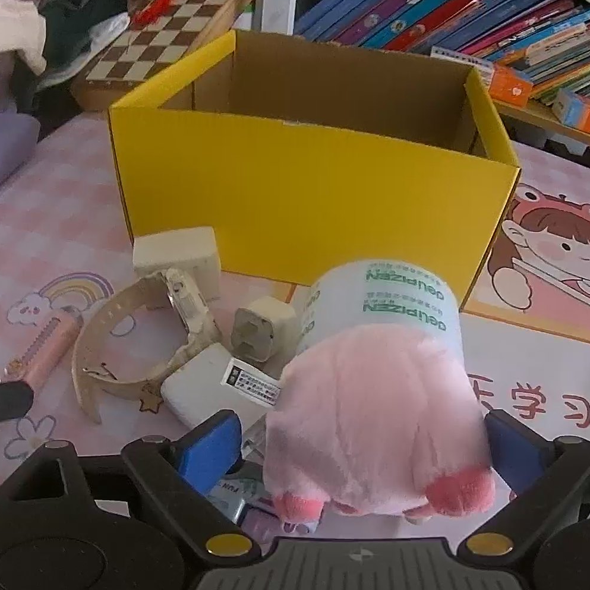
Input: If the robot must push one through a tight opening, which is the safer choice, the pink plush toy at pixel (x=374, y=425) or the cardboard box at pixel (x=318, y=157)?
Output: the pink plush toy
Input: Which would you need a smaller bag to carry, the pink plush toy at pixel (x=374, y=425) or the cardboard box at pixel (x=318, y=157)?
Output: the pink plush toy
